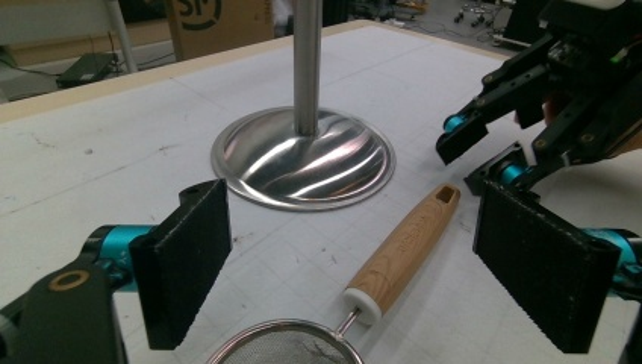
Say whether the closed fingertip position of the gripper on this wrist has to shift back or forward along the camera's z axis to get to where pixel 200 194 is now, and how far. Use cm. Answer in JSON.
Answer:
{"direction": "back", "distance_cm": 2.7}

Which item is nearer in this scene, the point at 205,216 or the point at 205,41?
the point at 205,216

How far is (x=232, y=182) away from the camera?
0.763ft

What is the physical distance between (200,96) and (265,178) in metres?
0.16

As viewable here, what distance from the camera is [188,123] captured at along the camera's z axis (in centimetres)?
29.7

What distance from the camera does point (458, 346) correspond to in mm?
155

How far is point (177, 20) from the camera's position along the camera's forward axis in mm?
1558

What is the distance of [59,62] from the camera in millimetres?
1946

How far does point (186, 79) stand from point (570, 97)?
36.2 cm

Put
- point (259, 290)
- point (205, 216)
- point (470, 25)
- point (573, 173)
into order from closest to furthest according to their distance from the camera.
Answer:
point (205, 216) < point (259, 290) < point (573, 173) < point (470, 25)

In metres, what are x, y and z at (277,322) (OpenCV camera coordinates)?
(-0.020, 0.064, 0.150)

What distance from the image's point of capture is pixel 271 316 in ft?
0.53

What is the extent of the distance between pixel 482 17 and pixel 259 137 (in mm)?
3727

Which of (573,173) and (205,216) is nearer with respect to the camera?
(205,216)

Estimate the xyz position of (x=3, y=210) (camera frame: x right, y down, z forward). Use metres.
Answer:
(-0.197, 0.017, 0.203)

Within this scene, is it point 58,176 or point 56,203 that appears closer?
point 56,203

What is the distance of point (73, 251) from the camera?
0.18 meters

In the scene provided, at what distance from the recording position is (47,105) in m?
0.31

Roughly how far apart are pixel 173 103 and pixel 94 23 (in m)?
1.67

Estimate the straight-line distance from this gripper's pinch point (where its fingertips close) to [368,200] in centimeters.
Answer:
12.0

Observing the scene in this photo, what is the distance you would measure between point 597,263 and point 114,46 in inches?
102.29

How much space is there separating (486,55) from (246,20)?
4.980 feet

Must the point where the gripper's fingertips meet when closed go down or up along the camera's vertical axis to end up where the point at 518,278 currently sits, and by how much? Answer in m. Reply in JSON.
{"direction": "down", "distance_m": 0.017}

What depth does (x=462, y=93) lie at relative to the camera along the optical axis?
1.277ft

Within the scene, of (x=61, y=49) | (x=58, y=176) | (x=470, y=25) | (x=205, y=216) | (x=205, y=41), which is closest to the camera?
(x=205, y=216)

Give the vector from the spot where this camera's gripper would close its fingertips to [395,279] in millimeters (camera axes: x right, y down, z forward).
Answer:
(27, 40, 46)

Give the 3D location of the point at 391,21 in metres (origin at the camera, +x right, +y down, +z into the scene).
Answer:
(0.655, -1.493, 3.054)
